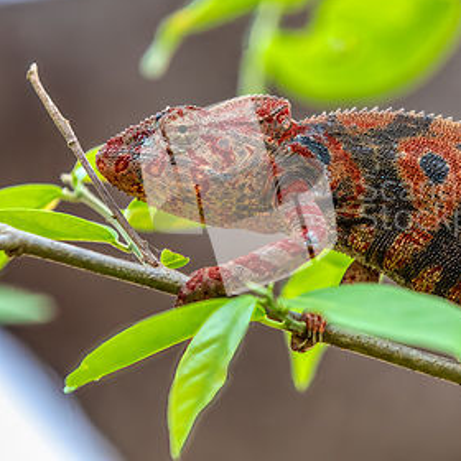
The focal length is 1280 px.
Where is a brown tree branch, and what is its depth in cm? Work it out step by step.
Position in the image: (91, 173)
Edge pixels: (28, 71), (150, 265)
Apparent size = sqrt((150 - 28)^2 + (265 - 71)^2) = 229 px
Physical size ≈ 6.0 cm
Depth = focal length * physical size / apparent size = 1280 * 6.0 / 229 = 33.5 cm
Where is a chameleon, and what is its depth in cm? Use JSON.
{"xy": [427, 244], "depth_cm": 39.7}
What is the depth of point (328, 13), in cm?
46.3
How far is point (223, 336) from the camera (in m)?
0.28
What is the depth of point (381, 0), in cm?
45.9
